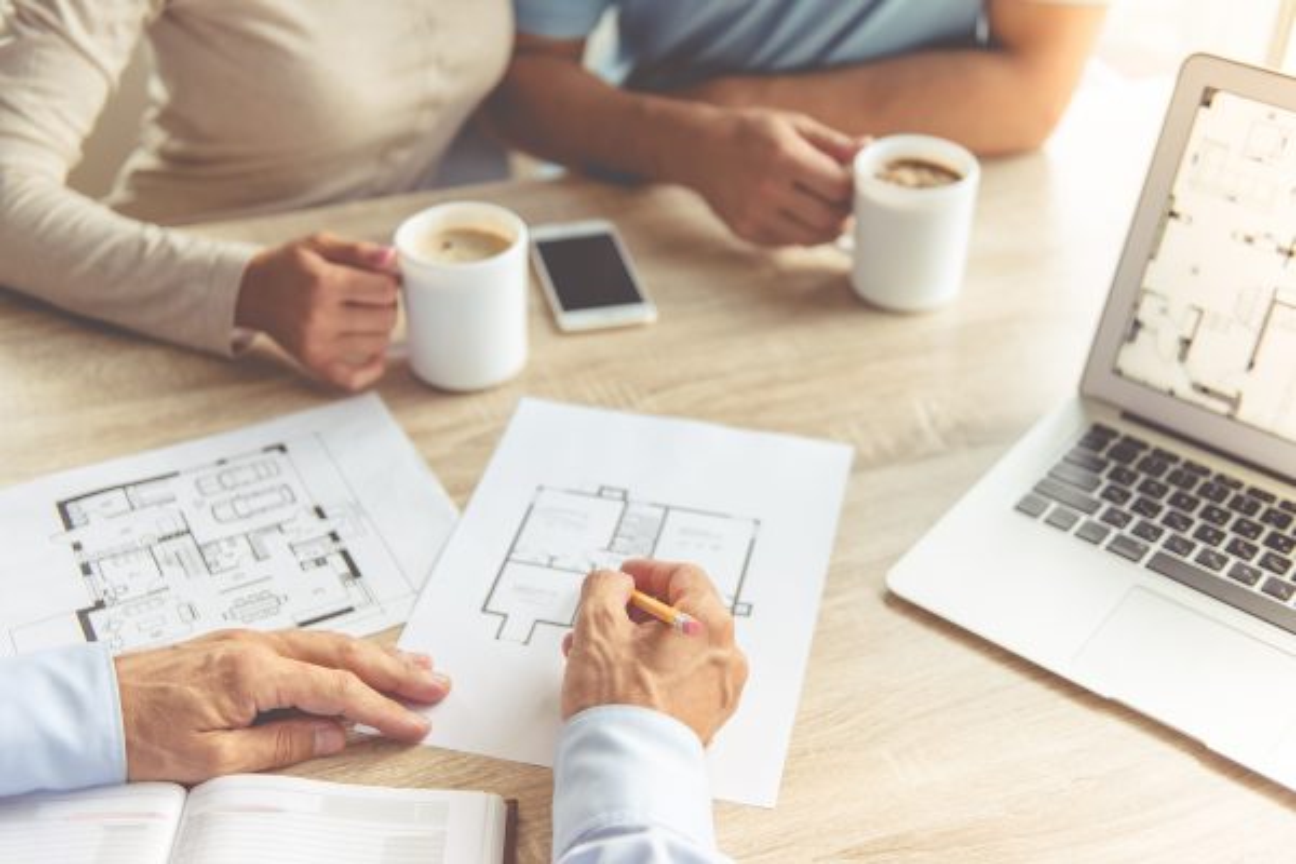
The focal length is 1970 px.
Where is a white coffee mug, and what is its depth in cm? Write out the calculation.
Pixel: (465, 299)
Edge pixels: (459, 201), (469, 389)
Size in the image = √((469 − 459)² + (389 − 201)²) = 188 px
Real size ≈ 11.3 cm
Depth = focal length × real size / size in the image = 1970 × 11.3 / 188 = 118.4 cm
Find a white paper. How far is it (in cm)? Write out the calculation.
Pixel: (608, 521)
Edge pixels: (405, 633), (837, 513)
Size in the image = √((837 − 405)² + (633 − 513)²) = 448 px
Real size ≈ 24.8 cm
Depth = focal length × real size / size in the image = 1970 × 24.8 / 448 = 109.1 cm
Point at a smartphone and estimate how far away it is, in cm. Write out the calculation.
Pixel: (588, 277)
Edge pixels: (538, 225), (633, 322)
Size in the image = √((633 − 538)² + (322 − 225)²) = 136 px
Real size ≈ 9.0 cm
Depth = focal length × real size / size in the image = 1970 × 9.0 / 136 = 130.4 cm
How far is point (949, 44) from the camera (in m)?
1.503
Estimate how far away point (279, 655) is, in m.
0.998
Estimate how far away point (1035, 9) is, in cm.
141.0
